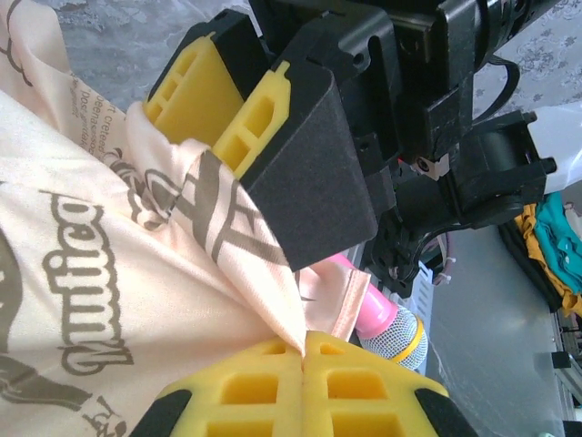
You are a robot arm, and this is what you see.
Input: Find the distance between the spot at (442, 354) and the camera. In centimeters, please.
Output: 37.8 cm
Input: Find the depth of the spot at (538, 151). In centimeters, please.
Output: 28.6 cm
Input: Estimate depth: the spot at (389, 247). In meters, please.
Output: 0.364 m
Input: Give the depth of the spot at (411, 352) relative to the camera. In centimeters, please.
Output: 26.4 cm
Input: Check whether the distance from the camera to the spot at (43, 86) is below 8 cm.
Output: No
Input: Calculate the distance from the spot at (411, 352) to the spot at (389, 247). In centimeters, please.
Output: 12.3 cm
